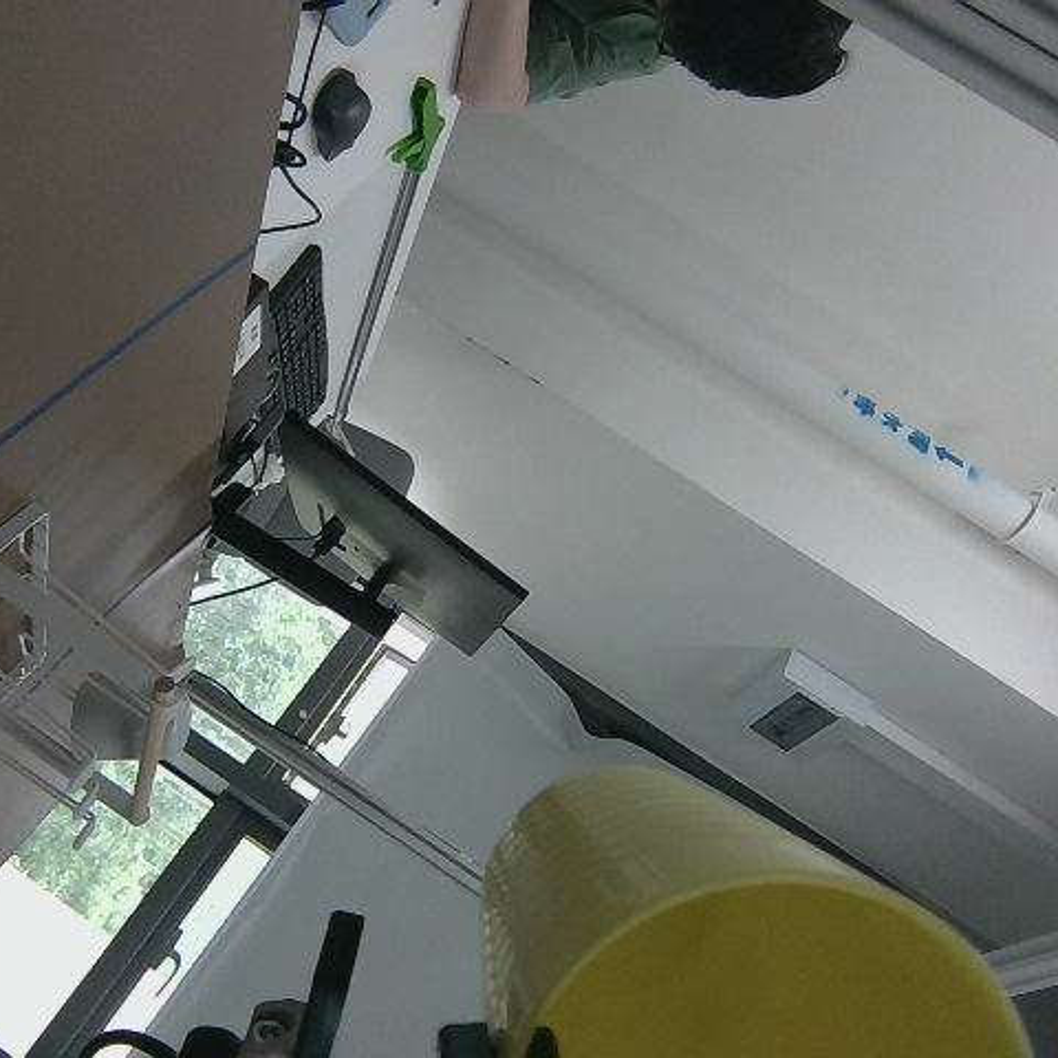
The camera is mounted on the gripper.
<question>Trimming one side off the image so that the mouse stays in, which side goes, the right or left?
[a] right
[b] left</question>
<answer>a</answer>
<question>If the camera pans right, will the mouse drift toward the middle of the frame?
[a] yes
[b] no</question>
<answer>b</answer>
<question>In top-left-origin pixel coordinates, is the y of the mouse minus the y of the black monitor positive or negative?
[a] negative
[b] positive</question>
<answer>a</answer>
